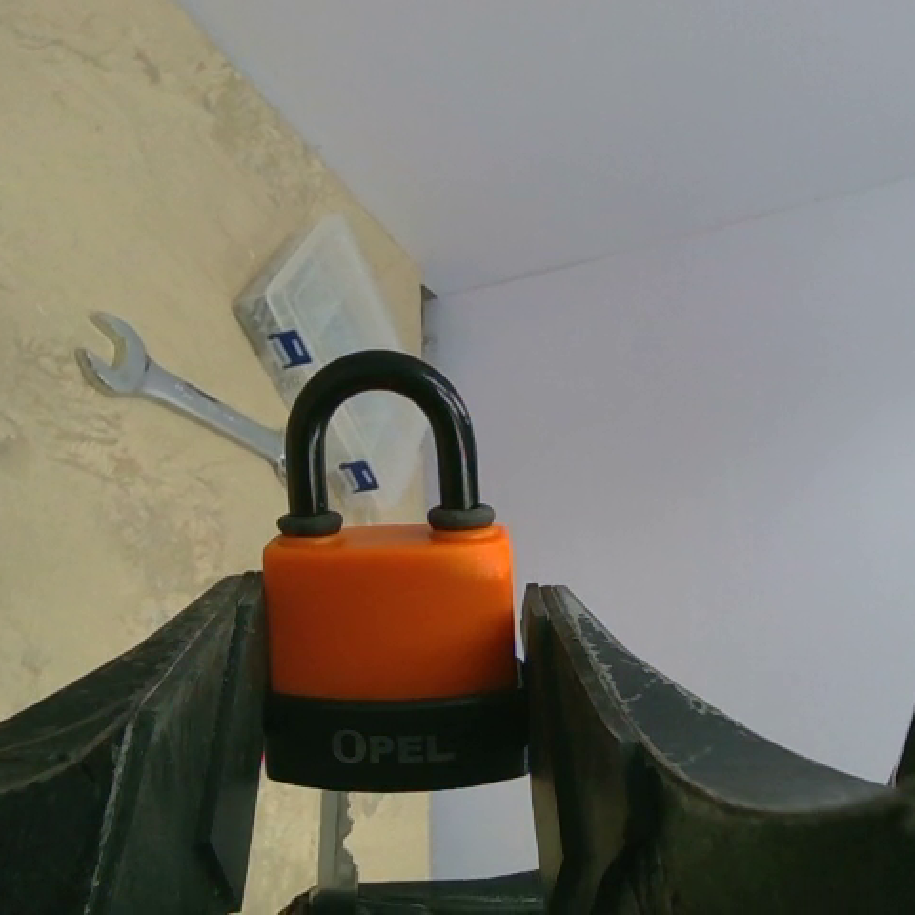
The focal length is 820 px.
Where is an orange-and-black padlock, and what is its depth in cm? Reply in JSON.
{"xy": [395, 710], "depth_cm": 12.2}
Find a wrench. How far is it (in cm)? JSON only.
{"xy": [132, 376], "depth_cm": 46.0}
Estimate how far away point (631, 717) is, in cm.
8.4
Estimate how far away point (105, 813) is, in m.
0.067
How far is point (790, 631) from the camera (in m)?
0.691
